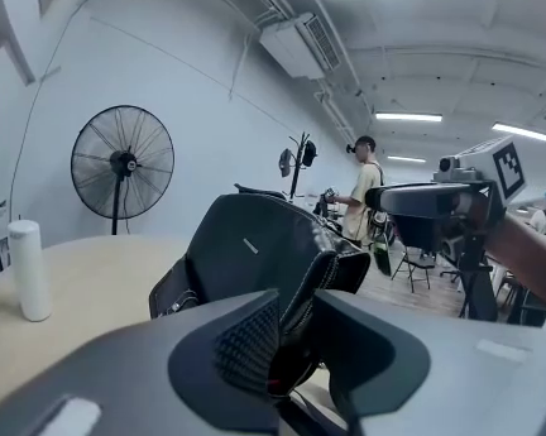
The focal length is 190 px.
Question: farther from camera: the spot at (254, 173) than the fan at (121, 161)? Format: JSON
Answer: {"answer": true}

